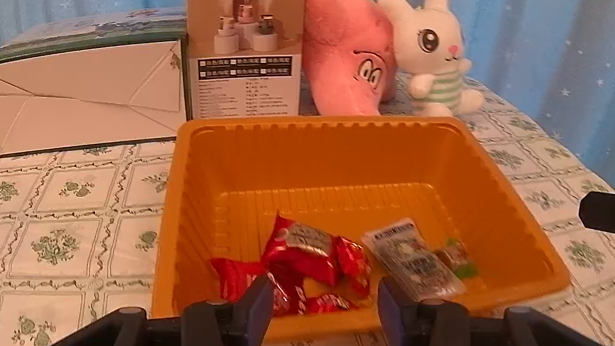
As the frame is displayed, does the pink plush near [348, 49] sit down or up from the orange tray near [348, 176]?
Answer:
up
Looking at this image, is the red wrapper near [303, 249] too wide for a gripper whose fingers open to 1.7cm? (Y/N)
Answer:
Y
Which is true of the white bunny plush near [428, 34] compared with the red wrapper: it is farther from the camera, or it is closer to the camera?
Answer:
farther
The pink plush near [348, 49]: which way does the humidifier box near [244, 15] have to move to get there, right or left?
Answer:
right
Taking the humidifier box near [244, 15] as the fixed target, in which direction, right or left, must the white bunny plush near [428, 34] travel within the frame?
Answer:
left
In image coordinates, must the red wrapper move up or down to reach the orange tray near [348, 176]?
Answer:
up
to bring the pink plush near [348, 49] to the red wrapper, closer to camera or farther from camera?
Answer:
closer
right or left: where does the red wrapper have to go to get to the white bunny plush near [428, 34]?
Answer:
right
